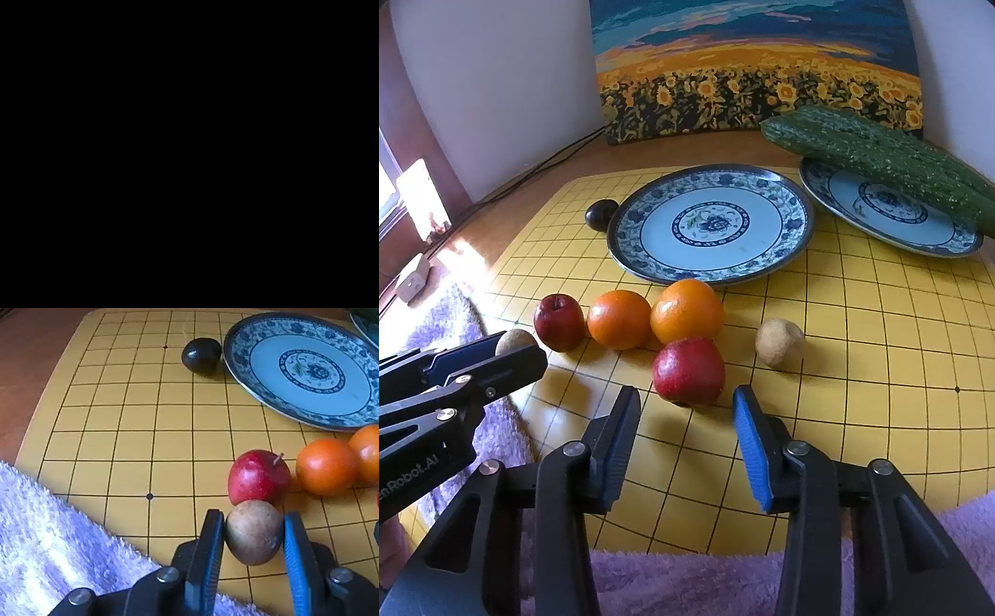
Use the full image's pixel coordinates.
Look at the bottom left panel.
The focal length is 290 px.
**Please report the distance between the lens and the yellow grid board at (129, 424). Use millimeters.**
Maybe 182 millimeters.

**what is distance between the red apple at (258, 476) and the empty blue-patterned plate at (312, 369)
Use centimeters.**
About 13.2 centimeters.

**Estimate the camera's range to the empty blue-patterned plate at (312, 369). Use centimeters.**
The camera is 20.9 centimeters from the empty blue-patterned plate at (312, 369).

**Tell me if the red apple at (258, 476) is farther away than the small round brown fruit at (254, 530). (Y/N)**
Y.

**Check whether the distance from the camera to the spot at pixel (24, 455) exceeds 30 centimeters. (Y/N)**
N.

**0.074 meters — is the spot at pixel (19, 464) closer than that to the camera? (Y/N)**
N.

